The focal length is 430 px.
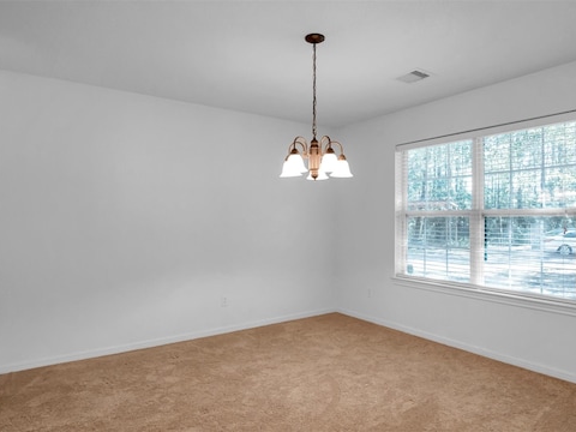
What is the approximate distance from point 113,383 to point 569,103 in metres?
4.30

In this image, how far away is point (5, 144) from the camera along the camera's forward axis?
3814 millimetres

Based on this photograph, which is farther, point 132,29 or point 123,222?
point 123,222

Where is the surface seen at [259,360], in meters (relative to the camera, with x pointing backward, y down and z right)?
(-3.94, 1.33, -0.25)

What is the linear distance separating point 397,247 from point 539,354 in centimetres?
187

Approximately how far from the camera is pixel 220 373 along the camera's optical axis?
3.64m

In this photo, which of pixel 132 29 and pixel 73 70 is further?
pixel 73 70

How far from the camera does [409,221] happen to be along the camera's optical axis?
4.85 m

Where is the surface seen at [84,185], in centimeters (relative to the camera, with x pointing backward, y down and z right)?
(-416, -29, -190)

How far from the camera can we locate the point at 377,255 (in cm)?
521

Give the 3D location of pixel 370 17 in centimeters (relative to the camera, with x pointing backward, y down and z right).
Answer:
(-268, -126, 53)

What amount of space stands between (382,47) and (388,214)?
2323 millimetres

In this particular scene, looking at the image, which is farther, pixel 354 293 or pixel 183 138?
pixel 354 293

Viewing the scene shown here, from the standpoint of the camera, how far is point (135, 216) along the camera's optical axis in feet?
14.5

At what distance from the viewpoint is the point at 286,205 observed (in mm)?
5454

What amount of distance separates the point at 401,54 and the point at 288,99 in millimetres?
1534

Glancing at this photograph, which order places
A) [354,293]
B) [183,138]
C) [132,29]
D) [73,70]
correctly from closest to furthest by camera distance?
[132,29], [73,70], [183,138], [354,293]

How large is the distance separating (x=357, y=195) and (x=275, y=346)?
2223 mm

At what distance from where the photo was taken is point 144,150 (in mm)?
4472

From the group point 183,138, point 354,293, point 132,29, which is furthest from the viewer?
point 354,293

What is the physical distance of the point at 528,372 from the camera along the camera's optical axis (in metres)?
3.46

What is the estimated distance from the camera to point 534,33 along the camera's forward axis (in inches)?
110

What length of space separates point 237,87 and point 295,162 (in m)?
1.68
